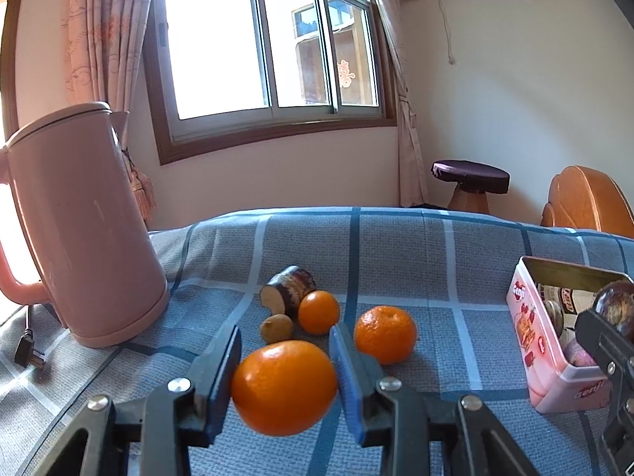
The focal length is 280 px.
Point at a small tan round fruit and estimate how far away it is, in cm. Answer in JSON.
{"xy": [276, 328], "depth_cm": 21.7}
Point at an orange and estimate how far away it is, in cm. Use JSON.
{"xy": [283, 387], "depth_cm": 8.7}
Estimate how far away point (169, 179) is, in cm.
94.9
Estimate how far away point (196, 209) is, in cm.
106.9
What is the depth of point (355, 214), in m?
0.302
